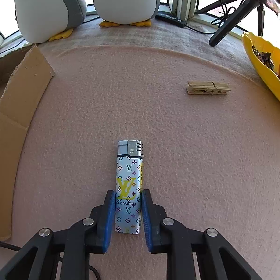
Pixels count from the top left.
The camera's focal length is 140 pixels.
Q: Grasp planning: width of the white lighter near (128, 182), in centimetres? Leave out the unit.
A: 2.2
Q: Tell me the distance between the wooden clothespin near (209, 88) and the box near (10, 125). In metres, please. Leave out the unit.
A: 0.227
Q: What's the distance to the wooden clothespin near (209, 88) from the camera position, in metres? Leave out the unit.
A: 0.133
